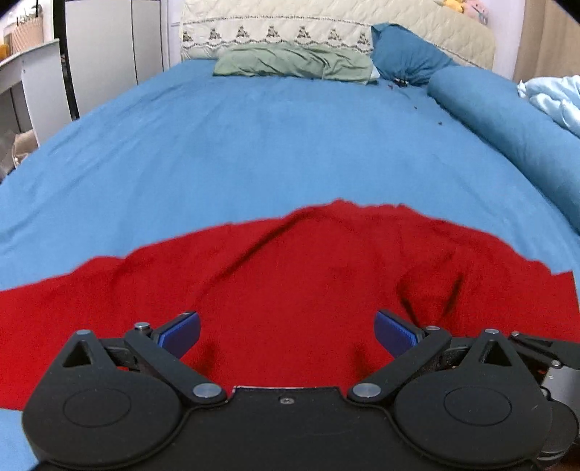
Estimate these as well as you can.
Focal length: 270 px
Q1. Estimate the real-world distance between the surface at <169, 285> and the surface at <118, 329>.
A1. 2.4 in.

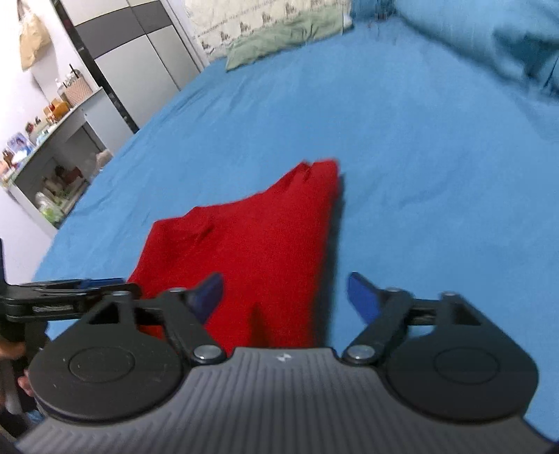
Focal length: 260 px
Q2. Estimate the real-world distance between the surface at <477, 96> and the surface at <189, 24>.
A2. 65.7 in.

